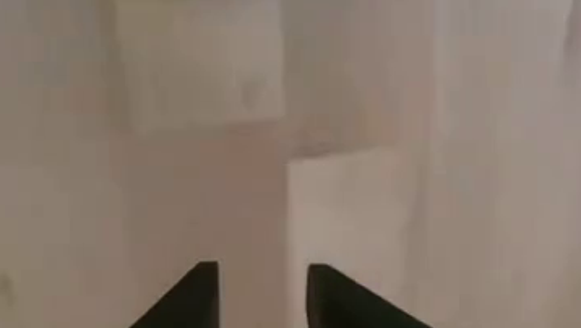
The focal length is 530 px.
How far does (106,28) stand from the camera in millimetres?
144

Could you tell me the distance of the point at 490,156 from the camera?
0.629 feet

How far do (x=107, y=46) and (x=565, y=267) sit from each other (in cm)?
19.0

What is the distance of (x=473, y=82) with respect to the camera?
18.0 centimetres

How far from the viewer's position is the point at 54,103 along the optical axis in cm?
14.7

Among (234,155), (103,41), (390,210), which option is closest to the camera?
(103,41)

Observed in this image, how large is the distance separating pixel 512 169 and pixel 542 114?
21 mm

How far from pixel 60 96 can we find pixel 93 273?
60mm

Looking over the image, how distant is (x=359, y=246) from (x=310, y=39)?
0.245 feet

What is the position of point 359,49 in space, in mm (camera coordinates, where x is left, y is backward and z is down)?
(-20, -166, -34)

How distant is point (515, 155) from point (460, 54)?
4.4 centimetres

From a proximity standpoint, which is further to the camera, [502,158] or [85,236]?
[502,158]

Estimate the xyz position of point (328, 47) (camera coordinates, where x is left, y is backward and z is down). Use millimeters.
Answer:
(-11, -163, -34)

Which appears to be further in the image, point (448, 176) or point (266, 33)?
point (448, 176)

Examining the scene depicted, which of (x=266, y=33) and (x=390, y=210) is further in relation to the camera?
(x=390, y=210)

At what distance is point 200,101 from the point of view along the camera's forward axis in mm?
158

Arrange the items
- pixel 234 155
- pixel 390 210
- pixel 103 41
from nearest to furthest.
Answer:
pixel 103 41 < pixel 234 155 < pixel 390 210

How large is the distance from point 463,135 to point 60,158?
0.13 m

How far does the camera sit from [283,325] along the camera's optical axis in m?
0.20

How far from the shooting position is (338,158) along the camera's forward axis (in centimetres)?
17.7

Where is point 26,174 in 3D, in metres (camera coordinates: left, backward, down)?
(0.080, -0.152, 0.003)

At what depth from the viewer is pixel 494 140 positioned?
0.622ft

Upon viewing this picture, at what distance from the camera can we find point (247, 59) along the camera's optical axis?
158mm
